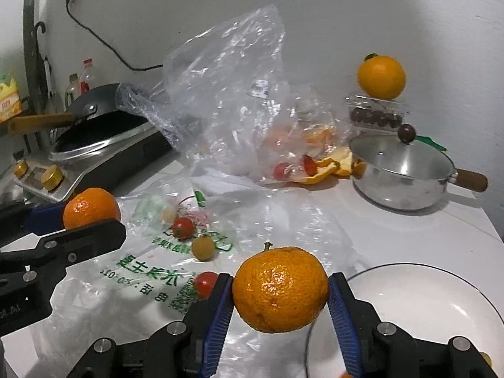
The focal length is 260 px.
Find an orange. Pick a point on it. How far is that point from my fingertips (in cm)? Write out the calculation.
Where the fingertips would meet: pixel (282, 282), depth ≈ 12.9 cm
Orange: pixel (280, 288), depth ≈ 10.0 cm
Ahead = object depth - fingertip depth = 10.0 - 12.9 = -2.9 cm
Right of the fingertips ≈ -0.1 cm
Down from the fingertips ≈ -0.6 cm
Distance = √(ahead² + right² + down²) = √((-2.9)² + (-0.1)² + (-0.6)²) = 3.0 cm
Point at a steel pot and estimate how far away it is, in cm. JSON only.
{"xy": [395, 174], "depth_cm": 30.2}
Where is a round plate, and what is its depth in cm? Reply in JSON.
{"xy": [437, 307], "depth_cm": 19.4}
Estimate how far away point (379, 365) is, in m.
0.06
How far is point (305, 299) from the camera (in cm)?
10.1
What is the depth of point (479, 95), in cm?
45.1
